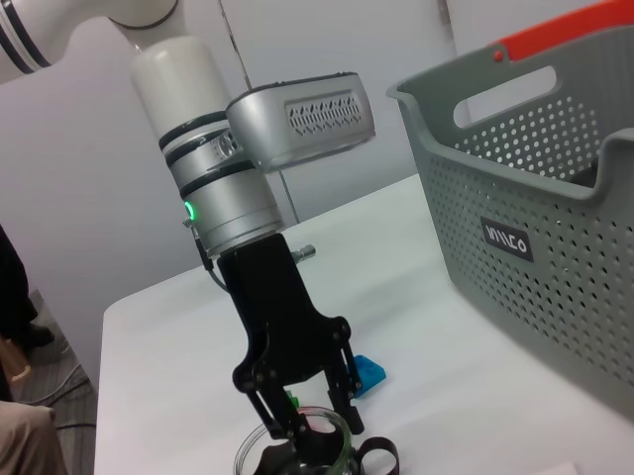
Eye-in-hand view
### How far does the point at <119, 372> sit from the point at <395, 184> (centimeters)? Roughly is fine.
Best guess: 47 centimetres.

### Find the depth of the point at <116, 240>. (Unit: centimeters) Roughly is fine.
It's about 89 centimetres away.

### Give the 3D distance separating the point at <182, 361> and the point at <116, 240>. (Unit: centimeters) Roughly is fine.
My estimate is 33 centimetres.

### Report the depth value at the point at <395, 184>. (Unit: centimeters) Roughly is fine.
It's 89 centimetres away.

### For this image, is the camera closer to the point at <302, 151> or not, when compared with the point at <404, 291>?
yes

